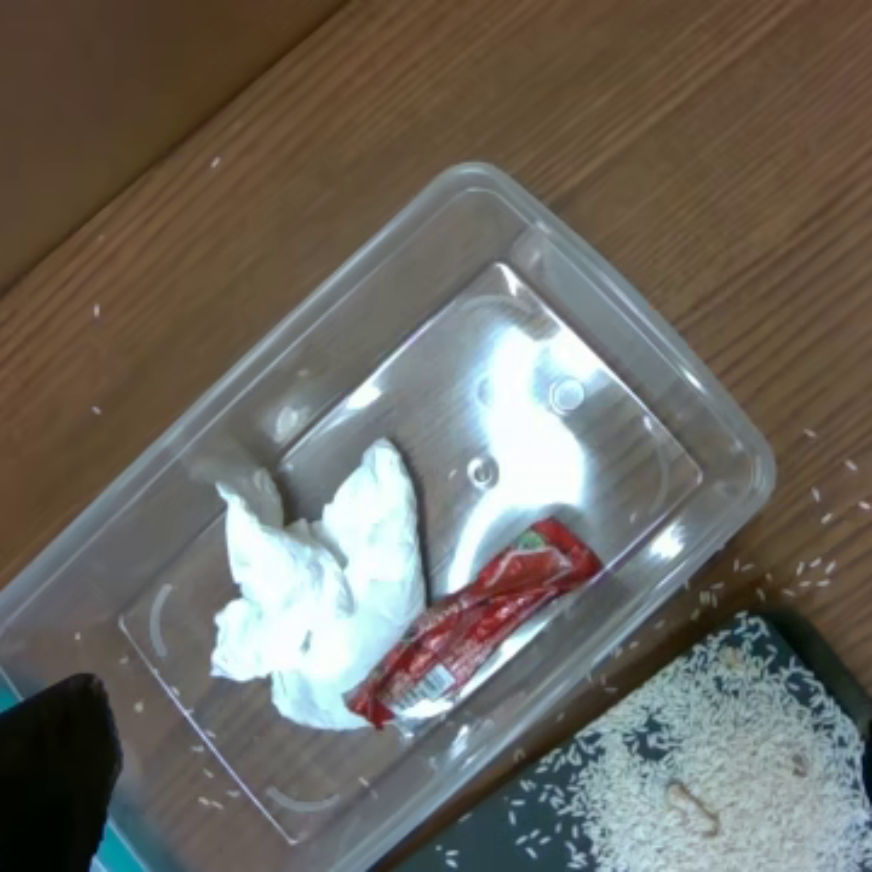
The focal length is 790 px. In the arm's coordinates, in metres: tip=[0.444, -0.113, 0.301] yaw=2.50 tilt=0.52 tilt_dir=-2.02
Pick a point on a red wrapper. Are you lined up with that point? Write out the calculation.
Red wrapper: at (546, 565)
Spot straight below the gripper: (555, 551)
Gap right in the picture ≈ -0.005 m
Gap up in the picture ≈ -0.007 m
Picture right, in the arm's axes = (cos(yaw), sin(yaw)) = (cos(2.50), sin(2.50)) = (-0.801, 0.598)
Picture up, in the arm's axes = (-sin(yaw), cos(yaw)) = (-0.598, -0.801)
Move = gap right × picture right + gap up × picture up = -0.005 × (-0.801, 0.598) + (-0.007) × (-0.598, -0.801) = (0.008, 0.003) m
Goal = tip + move = (0.444, -0.113) + (0.008, 0.003) = (0.452, -0.110) m
Length of the move = √(0.008² + 0.003²) = 0.009 m
Lined up (within 0.02 m)? 0.009 < 0.02, so yes
